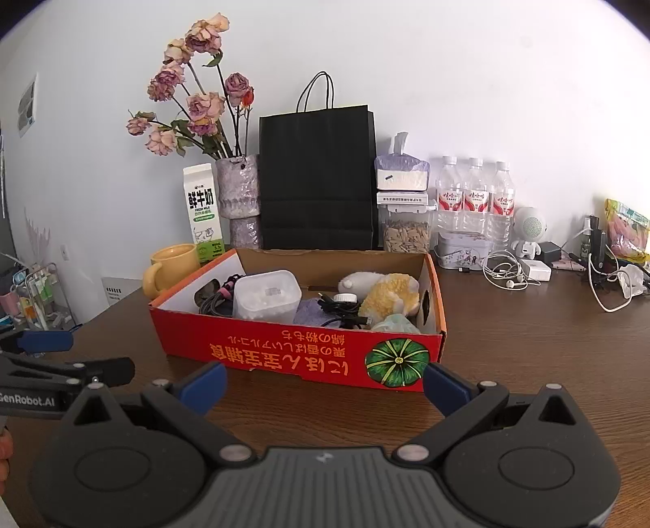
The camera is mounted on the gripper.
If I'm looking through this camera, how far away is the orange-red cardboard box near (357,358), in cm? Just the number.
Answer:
27.0
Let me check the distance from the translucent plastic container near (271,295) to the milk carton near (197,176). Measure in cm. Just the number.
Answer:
49.1
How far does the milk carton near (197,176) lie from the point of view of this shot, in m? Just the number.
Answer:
0.615
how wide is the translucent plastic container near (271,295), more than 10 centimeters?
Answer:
No
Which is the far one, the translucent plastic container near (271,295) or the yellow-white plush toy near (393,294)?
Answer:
yellow-white plush toy
